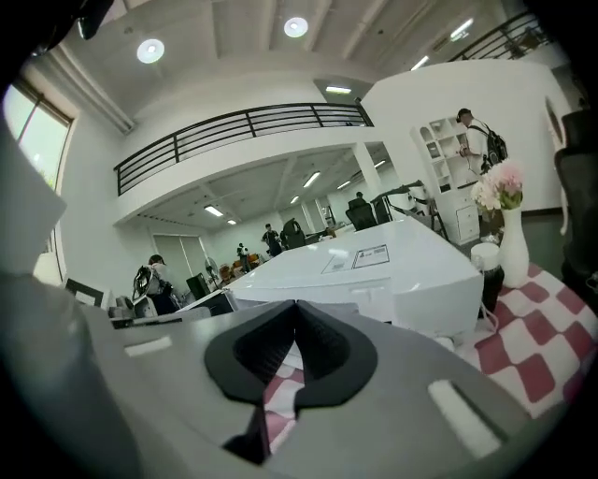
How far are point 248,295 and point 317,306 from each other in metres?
0.21

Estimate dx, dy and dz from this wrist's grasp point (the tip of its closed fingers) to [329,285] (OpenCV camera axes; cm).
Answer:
(4.3, 0.8, 5.7)

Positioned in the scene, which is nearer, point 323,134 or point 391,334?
point 391,334

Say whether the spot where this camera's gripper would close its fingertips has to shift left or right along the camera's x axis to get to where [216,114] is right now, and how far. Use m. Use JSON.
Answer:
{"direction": "left", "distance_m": 1.541}

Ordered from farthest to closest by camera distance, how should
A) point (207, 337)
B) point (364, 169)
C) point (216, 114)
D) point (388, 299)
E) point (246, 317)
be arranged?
point (364, 169) > point (216, 114) > point (388, 299) > point (246, 317) > point (207, 337)

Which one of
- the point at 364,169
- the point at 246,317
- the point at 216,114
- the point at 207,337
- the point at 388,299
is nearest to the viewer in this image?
the point at 207,337

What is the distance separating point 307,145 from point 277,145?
0.57m

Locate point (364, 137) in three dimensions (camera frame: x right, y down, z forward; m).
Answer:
(1.467, -2.178, 2.626)

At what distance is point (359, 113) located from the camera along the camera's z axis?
275.4 centimetres

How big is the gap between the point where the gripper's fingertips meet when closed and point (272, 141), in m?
2.71

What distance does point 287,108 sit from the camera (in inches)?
92.15

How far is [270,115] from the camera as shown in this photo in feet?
7.47

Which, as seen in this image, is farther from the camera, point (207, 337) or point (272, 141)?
point (272, 141)

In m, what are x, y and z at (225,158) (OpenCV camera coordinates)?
(-1.208, -1.259, 1.997)

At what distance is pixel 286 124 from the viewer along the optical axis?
2.38 metres

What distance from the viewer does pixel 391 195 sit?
2.11m

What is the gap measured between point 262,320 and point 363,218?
257.5cm

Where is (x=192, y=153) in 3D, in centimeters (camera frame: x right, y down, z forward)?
(-191.0, -146.2, 196.9)

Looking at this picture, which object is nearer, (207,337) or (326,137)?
(207,337)

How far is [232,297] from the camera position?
0.29 meters

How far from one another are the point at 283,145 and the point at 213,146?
128.1 centimetres

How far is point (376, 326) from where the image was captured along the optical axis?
0.07 meters

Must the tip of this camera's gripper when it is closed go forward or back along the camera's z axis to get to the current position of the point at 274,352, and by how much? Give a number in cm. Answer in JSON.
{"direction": "back", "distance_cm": 2.8}

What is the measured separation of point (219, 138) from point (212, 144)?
0.16 m

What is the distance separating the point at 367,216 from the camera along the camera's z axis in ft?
7.72

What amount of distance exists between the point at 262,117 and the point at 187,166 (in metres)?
1.66

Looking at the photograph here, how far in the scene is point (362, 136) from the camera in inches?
102.55
